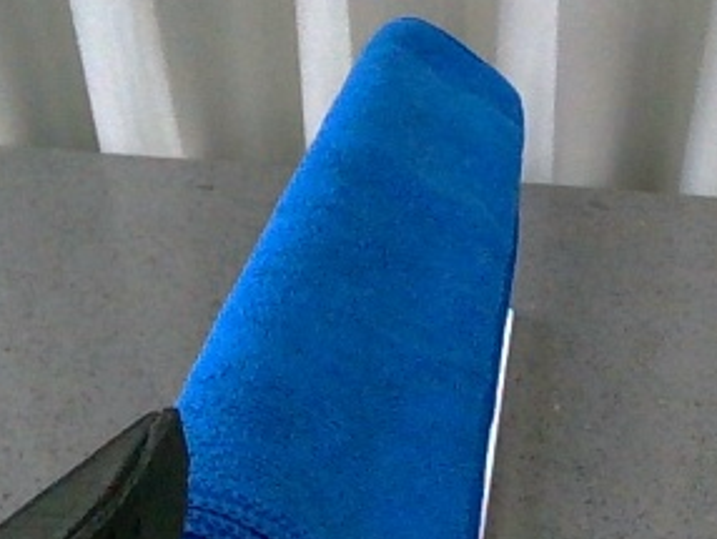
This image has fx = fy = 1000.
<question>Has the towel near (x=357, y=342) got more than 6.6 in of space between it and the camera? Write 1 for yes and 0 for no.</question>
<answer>1</answer>
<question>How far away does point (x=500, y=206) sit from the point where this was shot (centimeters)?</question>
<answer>44.3 cm.</answer>
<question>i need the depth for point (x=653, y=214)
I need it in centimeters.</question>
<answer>68.1 cm.</answer>
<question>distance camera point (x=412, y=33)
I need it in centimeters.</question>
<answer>52.7 cm.</answer>
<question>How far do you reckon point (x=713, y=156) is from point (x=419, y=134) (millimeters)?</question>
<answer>327 mm.</answer>
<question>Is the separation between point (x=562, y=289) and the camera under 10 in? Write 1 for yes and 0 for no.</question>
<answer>0</answer>
